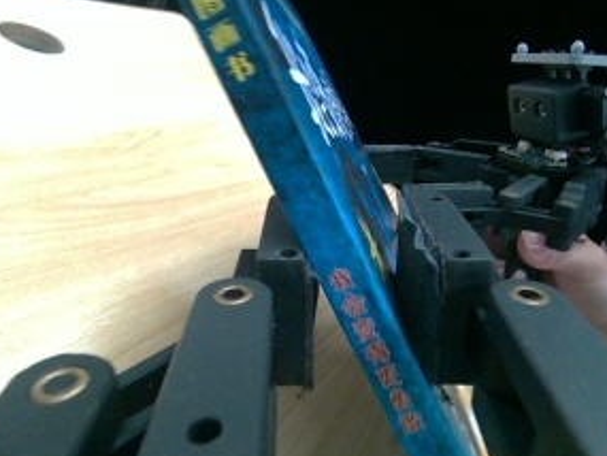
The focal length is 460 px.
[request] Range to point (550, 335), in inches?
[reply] 2.4 in
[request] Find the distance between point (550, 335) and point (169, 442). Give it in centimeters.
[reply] 5.1 cm
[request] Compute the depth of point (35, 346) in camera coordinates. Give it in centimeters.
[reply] 20.8 cm
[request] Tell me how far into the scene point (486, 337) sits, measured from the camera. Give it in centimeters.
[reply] 7.4 cm
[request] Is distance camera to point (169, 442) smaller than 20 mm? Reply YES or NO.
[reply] NO
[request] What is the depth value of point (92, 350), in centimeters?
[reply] 21.9 cm
